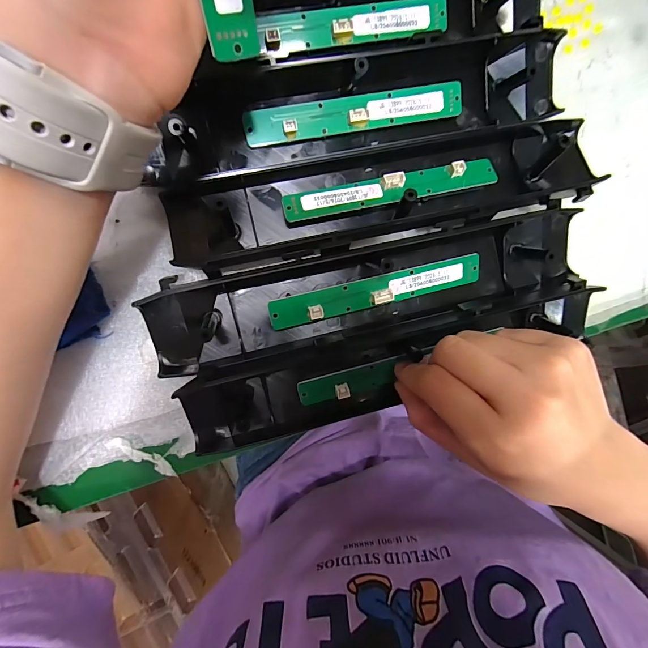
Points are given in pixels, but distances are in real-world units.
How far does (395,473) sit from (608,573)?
5.27 inches

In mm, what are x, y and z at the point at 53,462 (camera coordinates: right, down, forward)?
(-164, 84, 211)

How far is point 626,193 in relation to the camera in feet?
0.83

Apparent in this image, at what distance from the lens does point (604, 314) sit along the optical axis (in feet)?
0.85

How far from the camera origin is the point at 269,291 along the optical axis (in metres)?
0.22

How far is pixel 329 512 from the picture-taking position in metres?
0.25

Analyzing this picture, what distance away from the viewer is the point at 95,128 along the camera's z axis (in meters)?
0.09

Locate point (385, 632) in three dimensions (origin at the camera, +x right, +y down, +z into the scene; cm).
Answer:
(2.9, 14.8, 16.7)

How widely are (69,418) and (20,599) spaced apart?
86 millimetres

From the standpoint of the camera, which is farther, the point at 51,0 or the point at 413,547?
the point at 413,547

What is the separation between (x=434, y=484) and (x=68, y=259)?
26.1cm

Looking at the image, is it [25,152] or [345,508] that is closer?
[25,152]

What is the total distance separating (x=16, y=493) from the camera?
206mm

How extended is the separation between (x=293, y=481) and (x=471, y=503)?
16.6 centimetres

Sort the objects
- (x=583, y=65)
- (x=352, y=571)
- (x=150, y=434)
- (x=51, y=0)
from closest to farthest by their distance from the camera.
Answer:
1. (x=51, y=0)
2. (x=352, y=571)
3. (x=150, y=434)
4. (x=583, y=65)

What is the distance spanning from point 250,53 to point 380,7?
0.14 metres

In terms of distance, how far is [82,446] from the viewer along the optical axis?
0.688 ft

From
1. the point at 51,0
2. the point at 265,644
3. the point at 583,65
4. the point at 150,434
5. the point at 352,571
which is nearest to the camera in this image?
the point at 51,0

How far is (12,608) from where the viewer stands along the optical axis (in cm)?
15.3

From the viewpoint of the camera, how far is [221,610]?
201 mm

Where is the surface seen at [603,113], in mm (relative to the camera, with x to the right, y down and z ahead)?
(197, -149, 246)

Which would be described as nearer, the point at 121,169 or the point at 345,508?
the point at 121,169

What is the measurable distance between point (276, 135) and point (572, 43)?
0.708 ft
